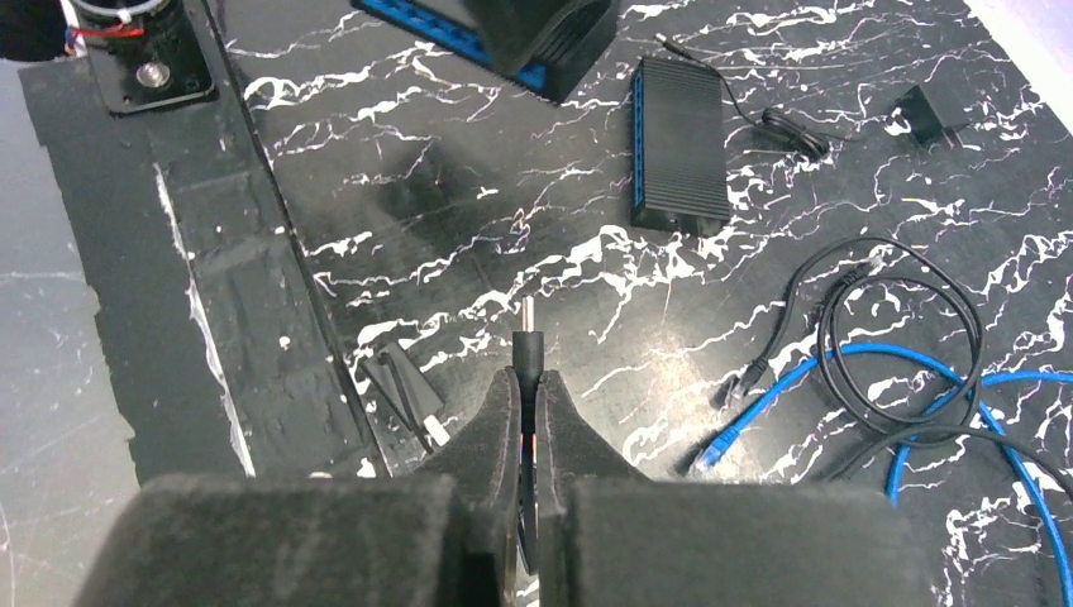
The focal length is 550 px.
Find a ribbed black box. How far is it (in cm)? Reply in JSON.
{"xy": [680, 158], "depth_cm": 40.6}
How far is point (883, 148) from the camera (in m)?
0.483
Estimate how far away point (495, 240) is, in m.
0.387
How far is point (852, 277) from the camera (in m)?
0.418
